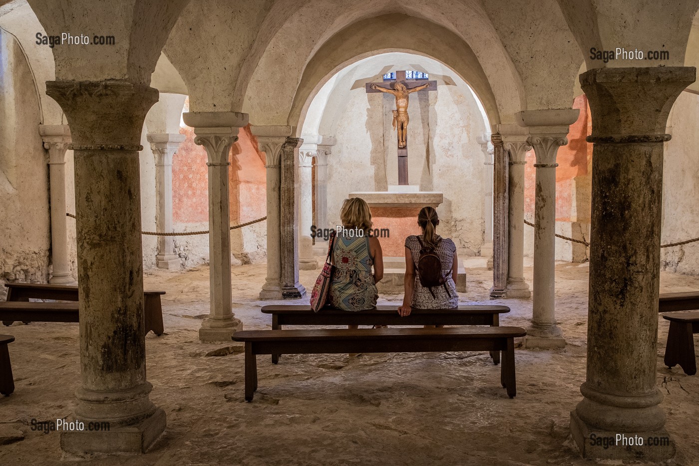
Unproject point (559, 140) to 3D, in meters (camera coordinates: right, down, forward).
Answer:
(1.97, -0.87, 6.09)

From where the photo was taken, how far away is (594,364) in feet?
11.7

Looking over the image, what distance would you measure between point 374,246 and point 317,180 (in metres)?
9.63

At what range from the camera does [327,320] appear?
5195 millimetres

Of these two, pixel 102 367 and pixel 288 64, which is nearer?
pixel 102 367

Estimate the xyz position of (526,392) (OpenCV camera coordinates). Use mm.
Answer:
(1274, 1150, 4664)

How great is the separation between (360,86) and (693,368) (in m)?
10.1

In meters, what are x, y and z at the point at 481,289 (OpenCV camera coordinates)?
(1.97, 0.84, 9.65)

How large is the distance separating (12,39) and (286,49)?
354 centimetres

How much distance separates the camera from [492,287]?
29.9 feet

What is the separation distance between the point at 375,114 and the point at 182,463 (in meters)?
12.4

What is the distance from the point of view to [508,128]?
8406 mm

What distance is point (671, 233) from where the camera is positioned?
441 inches

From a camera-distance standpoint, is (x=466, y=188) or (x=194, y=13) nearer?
(x=194, y=13)

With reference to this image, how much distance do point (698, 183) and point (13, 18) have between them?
33.4 feet

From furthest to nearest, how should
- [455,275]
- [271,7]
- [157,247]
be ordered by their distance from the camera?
[157,247] → [271,7] → [455,275]

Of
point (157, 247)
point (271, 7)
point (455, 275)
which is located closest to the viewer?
point (455, 275)

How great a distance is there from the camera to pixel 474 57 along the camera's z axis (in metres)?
8.84

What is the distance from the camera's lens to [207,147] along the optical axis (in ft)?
20.8

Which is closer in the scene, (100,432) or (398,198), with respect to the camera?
(100,432)

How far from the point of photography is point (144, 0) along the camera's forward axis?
3514mm

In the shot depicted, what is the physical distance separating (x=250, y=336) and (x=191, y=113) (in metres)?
2.79

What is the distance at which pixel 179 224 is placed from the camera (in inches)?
494
